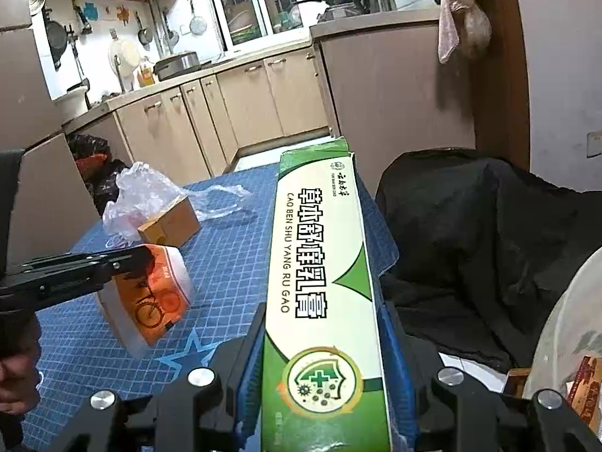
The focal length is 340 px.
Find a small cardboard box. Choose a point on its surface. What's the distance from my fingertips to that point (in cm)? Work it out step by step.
Where the fingertips would meet: pixel (331, 325), depth: about 12.9 cm
Small cardboard box: pixel (325, 444), depth: about 7.7 cm
Ahead = object depth - fingertip depth = 7.7 - 12.9 = -5.2 cm
Right of the fingertips: about -0.2 cm
Down from the fingertips: about 1.9 cm
Straight-line distance = sqrt(ahead^2 + right^2 + down^2) = sqrt((-5.2)^2 + (-0.2)^2 + 1.9^2) = 5.5 cm
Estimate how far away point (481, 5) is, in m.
0.73
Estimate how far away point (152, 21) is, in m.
2.25
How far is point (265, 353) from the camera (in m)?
0.10
